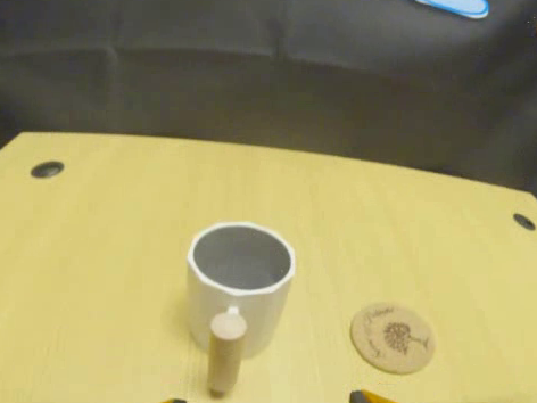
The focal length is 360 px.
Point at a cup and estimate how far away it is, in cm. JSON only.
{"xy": [238, 258], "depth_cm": 32.2}
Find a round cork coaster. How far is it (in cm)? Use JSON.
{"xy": [390, 329], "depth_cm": 34.6}
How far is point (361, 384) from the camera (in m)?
0.29
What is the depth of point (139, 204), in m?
0.47
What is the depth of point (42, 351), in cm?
27.0
